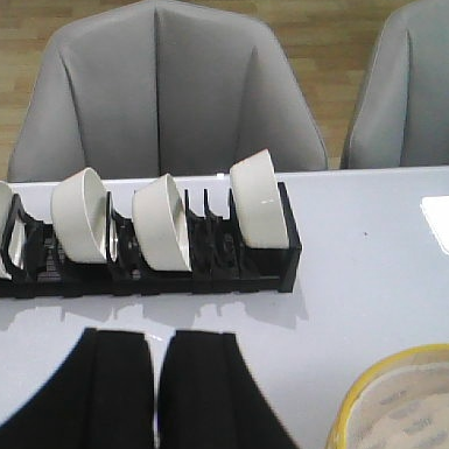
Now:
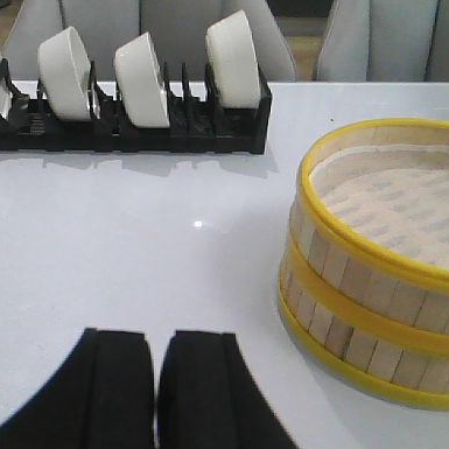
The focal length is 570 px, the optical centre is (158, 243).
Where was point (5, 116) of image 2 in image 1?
[18, 261]
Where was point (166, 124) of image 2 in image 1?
[186, 268]
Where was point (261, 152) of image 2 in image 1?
[290, 290]
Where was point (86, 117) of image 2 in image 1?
[103, 260]
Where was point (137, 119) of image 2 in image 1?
[156, 265]
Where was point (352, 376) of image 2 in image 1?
out of view
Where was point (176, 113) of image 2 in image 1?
[198, 243]
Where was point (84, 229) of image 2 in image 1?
hidden
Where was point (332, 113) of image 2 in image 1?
[365, 221]
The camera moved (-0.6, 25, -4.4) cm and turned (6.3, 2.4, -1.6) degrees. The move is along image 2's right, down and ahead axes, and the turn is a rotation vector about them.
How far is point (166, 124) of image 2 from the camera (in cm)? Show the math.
Match in image 1: (186, 268)
Lens distortion: small
With the camera's turn undone = (186, 268) rotated by (-6.3, -2.4, 1.6) degrees = (161, 332)
Disparity in y = 332 - 124 = 208 px
Pixels from centre = 332 - 243 = 89 px
Depth = (focal length * move down - pixels from centre * move ahead) / disparity = (570 * 25 - 89 * (-4.4)) / 208 = (14250 - (-391.6)) / 208 = 14641.6 / 208 = 70.4 cm
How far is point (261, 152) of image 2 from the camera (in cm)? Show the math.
Match in image 1: (290, 290)
Lens distortion: small
With the camera's turn undone = (290, 290) rotated by (-6.3, -2.4, 1.6) degrees = (265, 357)
Disparity in y = 357 - 152 = 205 px
Pixels from centre = 357 - 243 = 114 px
Depth = (focal length * move down - pixels from centre * move ahead) / disparity = (570 * 25 - 114 * (-4.4)) / 205 = (14250 - (-501.6)) / 205 = 14751.6 / 205 = 72.0 cm
